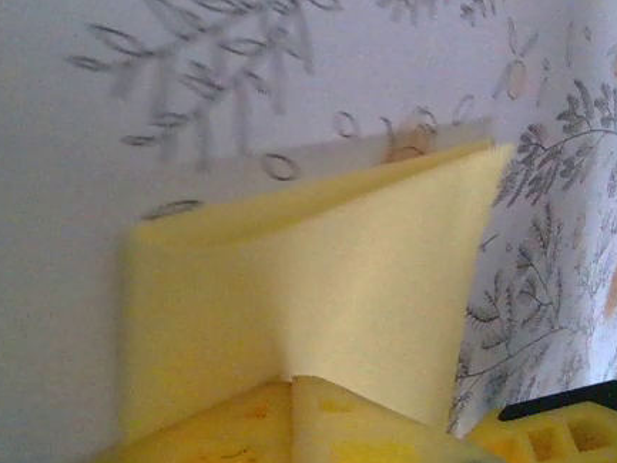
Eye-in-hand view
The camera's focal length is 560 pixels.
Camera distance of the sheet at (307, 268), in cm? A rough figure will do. approx. 9 centimetres
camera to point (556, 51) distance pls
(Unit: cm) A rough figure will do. approx. 15 centimetres
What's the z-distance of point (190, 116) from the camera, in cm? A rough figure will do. approx. 7 centimetres
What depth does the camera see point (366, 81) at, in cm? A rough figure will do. approx. 9 centimetres
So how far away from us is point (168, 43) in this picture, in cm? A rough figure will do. approx. 6 centimetres
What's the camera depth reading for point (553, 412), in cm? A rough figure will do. approx. 16 centimetres
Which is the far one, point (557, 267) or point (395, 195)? point (557, 267)
